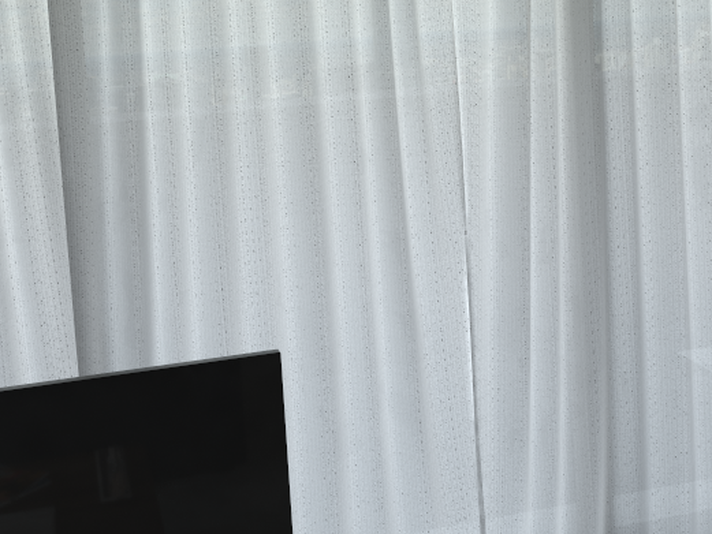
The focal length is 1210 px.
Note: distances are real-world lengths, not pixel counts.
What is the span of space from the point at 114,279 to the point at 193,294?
0.73ft

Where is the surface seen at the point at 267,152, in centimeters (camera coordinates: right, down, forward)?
(-24, -31, 329)

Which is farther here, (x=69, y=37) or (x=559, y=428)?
(x=559, y=428)

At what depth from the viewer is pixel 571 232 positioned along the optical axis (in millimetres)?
3608

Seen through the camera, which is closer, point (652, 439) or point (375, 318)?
point (375, 318)

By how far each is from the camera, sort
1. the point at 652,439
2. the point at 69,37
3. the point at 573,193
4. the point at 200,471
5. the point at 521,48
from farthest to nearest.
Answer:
1. the point at 652,439
2. the point at 573,193
3. the point at 521,48
4. the point at 69,37
5. the point at 200,471

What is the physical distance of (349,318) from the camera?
11.4 feet

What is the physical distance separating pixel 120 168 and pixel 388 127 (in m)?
0.73

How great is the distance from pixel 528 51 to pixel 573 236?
595 millimetres

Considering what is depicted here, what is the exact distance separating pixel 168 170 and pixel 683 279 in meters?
1.57

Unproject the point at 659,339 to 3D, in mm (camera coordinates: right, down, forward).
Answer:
(922, 215, 3751)

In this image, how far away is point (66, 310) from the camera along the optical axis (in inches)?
129

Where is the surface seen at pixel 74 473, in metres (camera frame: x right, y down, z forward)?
(-0.44, 0.32, 1.97)

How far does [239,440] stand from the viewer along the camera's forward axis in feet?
6.65

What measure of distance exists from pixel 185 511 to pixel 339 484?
153 centimetres

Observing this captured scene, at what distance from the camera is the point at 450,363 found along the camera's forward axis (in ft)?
11.7

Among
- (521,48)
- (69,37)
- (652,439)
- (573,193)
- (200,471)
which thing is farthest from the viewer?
(652,439)

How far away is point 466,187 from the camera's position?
136 inches

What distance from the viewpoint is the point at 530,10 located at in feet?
11.3

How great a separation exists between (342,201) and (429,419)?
2.28ft

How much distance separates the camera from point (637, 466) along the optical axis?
3777 millimetres

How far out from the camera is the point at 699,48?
356cm

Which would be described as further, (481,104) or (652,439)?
(652,439)
